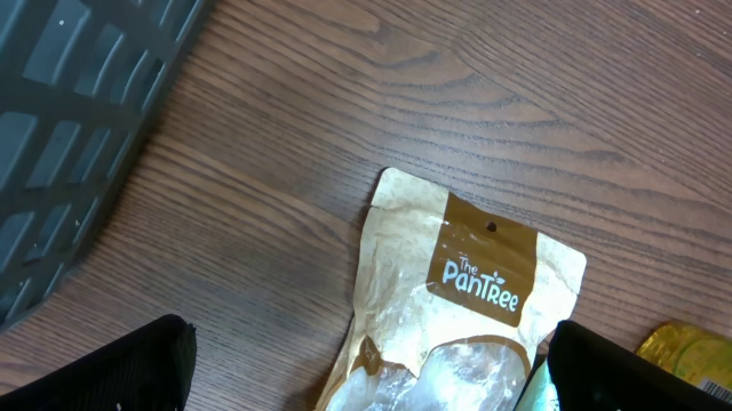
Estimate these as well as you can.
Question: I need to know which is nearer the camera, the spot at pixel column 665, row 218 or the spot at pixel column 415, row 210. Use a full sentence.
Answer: Weighing the spot at pixel column 665, row 218 against the spot at pixel column 415, row 210 for camera distance, the nearer is the spot at pixel column 415, row 210.

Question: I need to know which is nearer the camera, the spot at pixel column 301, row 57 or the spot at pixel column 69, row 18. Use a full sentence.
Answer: Weighing the spot at pixel column 301, row 57 against the spot at pixel column 69, row 18 for camera distance, the nearer is the spot at pixel column 69, row 18.

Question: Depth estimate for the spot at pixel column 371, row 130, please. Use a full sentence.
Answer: The picture puts the spot at pixel column 371, row 130 at a depth of 233 mm.

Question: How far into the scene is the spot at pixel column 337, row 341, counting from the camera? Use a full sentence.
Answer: Relative to the camera, the spot at pixel column 337, row 341 sits at a depth of 243 mm.

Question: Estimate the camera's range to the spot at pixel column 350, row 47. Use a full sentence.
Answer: From the lens, the spot at pixel column 350, row 47 is about 228 mm away.

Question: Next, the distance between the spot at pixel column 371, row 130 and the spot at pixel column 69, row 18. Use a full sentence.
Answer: distance from the spot at pixel column 371, row 130 to the spot at pixel column 69, row 18 is roughly 152 mm

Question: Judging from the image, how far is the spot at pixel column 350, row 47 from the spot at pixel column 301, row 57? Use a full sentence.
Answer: The direct distance between the spot at pixel column 350, row 47 and the spot at pixel column 301, row 57 works out to 31 mm.

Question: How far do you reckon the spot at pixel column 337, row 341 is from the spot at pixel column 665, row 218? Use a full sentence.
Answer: The distance from the spot at pixel column 337, row 341 to the spot at pixel column 665, row 218 is 242 mm.

